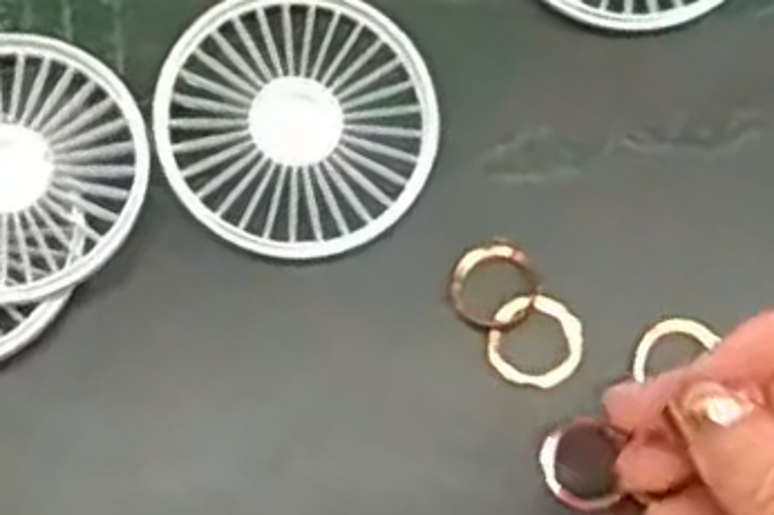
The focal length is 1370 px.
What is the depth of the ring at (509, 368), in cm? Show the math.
Edge pixels: (486, 341), (584, 341)
True size ≈ 3.0 cm
Apparent size = 584 − 486 = 98 px
Depth = focal length × true size / apparent size = 1370 × 3.0 / 98 = 41.9 cm
